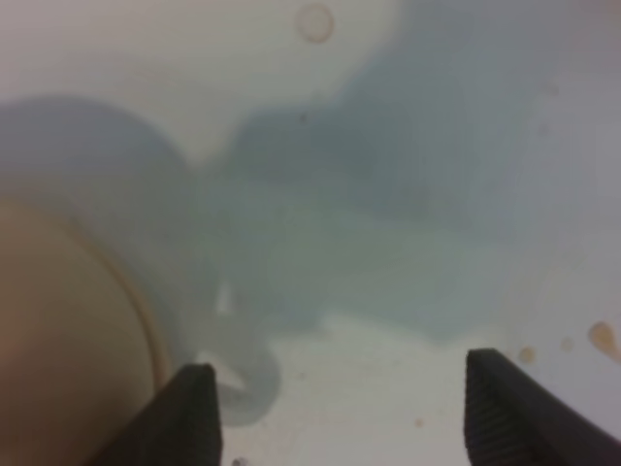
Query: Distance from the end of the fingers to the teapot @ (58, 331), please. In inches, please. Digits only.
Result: 3.0
